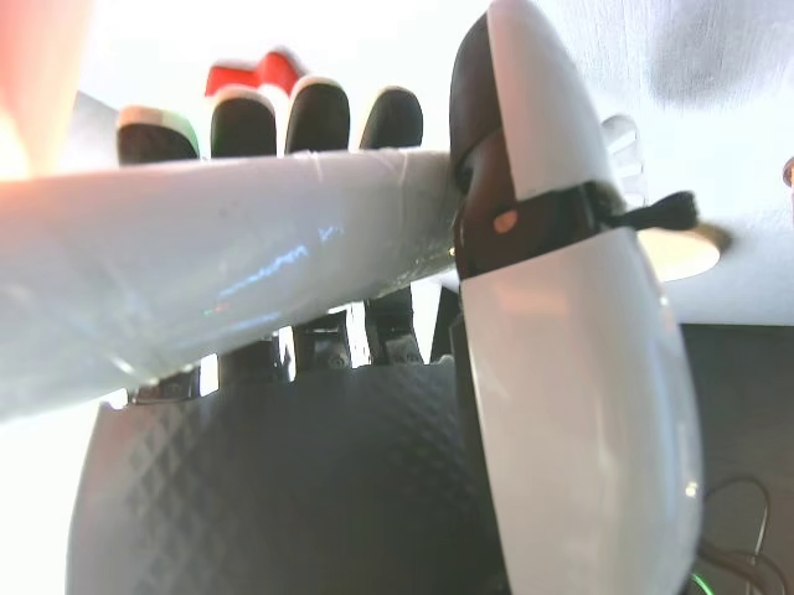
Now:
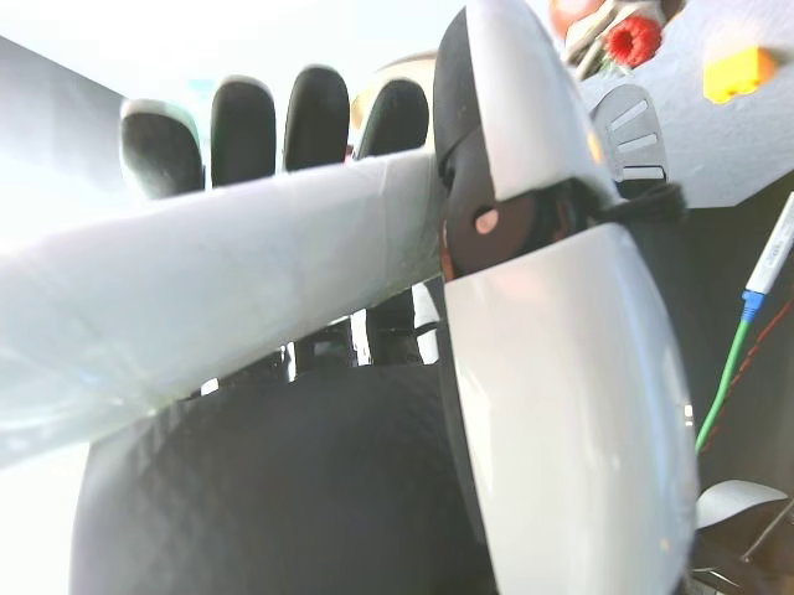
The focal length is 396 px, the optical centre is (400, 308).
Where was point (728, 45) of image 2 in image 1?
out of view
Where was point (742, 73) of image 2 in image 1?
out of view
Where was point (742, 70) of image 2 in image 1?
out of view
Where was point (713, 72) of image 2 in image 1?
out of view
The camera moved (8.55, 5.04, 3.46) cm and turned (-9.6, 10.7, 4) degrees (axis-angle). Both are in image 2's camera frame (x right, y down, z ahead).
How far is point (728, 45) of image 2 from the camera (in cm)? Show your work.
Same point in image 1: out of view, so can't triangulate
Estimated depth ≈ 25.2 cm
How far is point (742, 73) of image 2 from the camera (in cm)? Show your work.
Same point in image 1: out of view, so can't triangulate
Estimated depth ≈ 26.1 cm
